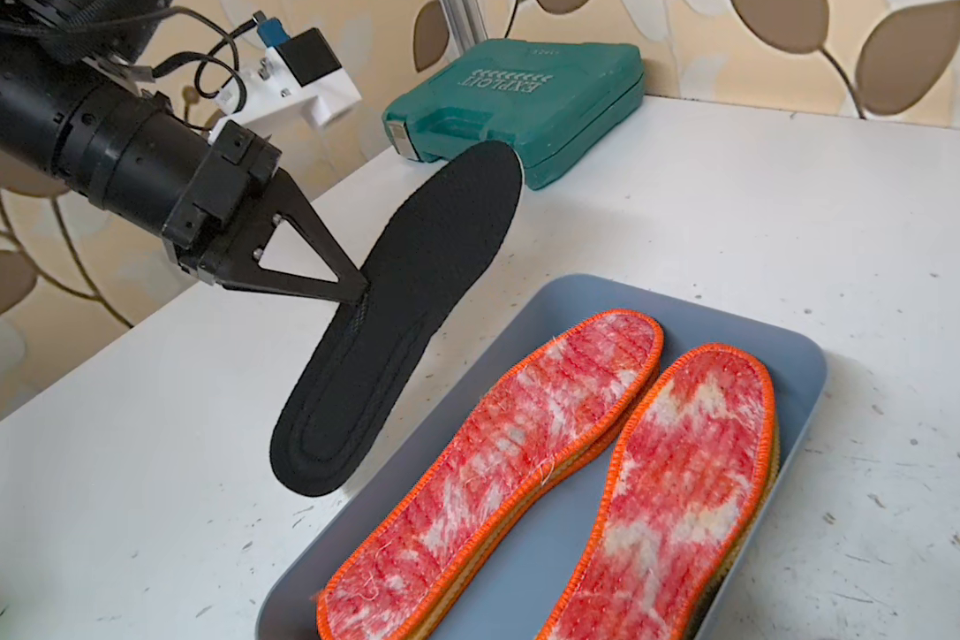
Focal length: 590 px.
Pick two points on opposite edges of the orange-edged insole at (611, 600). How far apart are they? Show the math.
Real size ≈ 5.4 cm
Opposite edges: (570, 580), (687, 638)
Size in the image = √((687 - 570)² + (638 - 580)²) = 131 px
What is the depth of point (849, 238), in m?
0.42
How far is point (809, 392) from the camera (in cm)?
31.1
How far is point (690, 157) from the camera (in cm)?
54.4
